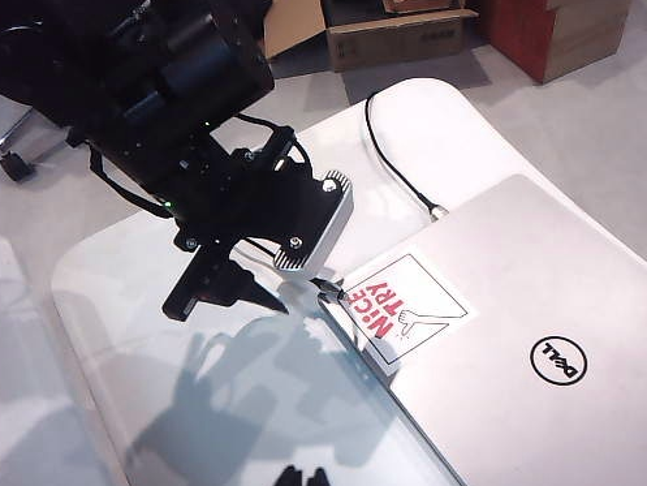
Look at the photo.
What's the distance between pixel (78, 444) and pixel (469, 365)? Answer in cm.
The distance is about 29.8 cm.
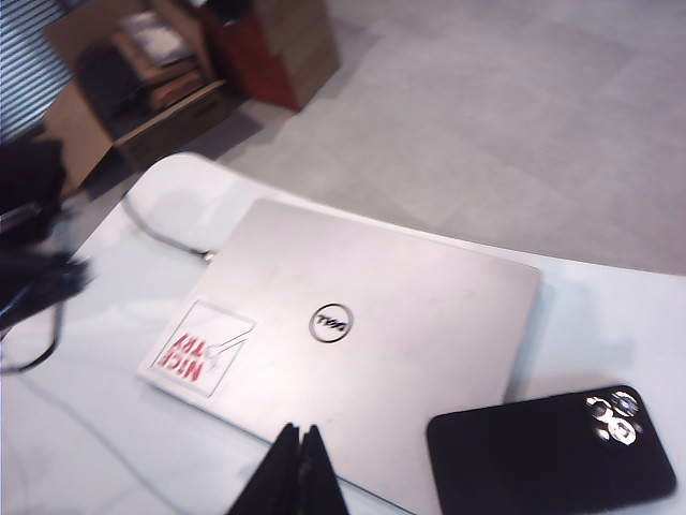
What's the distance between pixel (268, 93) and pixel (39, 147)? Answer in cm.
The distance is about 85.0 cm.
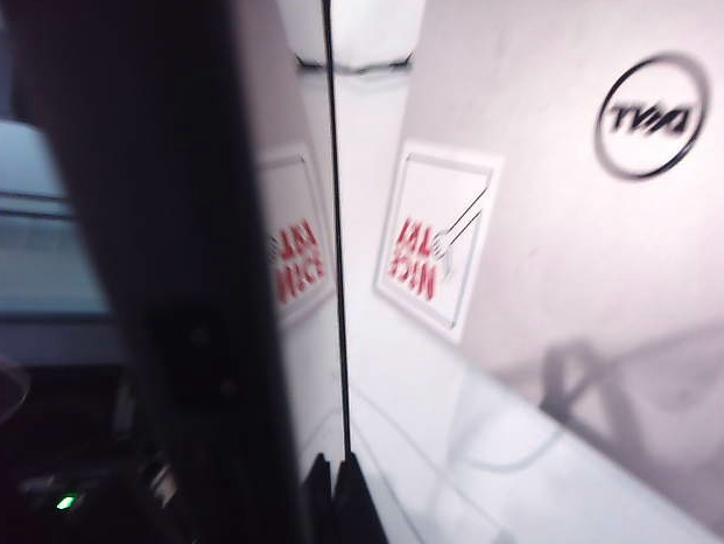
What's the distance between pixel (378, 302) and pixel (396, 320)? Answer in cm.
The distance is about 2.8 cm.
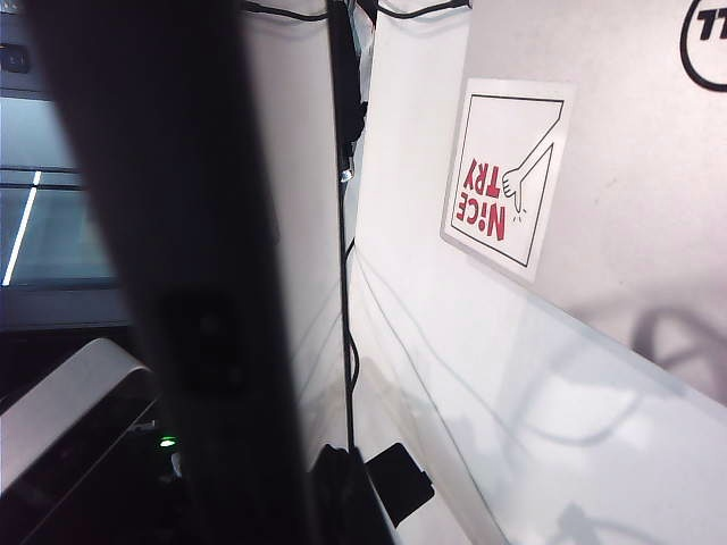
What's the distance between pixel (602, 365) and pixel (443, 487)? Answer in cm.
The distance is about 18.7 cm.
